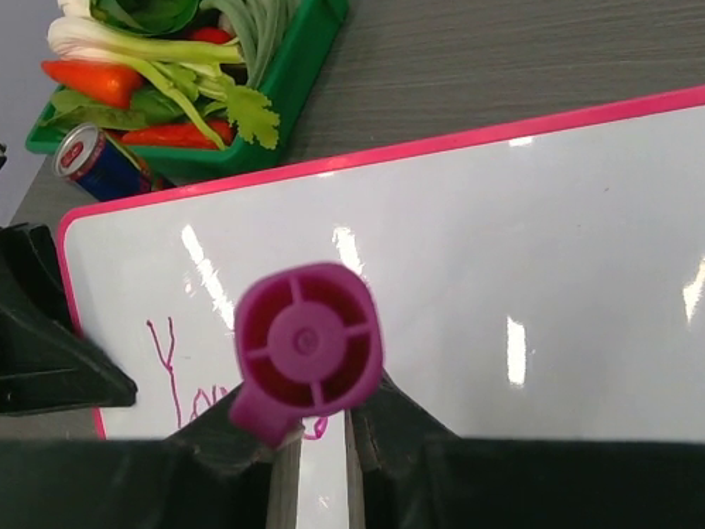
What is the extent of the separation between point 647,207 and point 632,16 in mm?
298

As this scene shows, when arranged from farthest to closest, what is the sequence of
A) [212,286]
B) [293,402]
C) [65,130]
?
[65,130] → [212,286] → [293,402]

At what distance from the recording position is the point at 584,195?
18.6 cm

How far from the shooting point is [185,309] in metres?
0.28

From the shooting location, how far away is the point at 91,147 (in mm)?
428

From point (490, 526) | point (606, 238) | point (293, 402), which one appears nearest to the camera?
point (490, 526)

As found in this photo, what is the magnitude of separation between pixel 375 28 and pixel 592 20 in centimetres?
19.7

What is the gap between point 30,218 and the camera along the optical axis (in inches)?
27.38

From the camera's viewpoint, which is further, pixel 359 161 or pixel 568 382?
pixel 359 161

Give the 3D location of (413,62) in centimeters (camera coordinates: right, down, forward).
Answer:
(5.3, -17.5, 48.8)

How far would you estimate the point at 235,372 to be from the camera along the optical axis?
272 millimetres

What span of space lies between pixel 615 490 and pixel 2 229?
36.7cm

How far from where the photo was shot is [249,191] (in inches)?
9.74

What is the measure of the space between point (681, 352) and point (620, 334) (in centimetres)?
1.9

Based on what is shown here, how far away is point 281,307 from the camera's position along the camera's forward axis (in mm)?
62

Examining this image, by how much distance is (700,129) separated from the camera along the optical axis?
169 millimetres

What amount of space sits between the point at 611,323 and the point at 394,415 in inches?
5.05

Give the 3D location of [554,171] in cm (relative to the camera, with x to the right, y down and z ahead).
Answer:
(6.8, -3.1, 18.9)

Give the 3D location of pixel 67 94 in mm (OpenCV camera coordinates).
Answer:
(-321, -191, 613)

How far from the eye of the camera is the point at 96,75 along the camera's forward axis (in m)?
0.56

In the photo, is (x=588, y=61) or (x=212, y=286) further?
(x=588, y=61)

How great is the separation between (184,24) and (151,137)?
0.357 ft

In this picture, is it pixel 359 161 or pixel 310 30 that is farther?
pixel 310 30
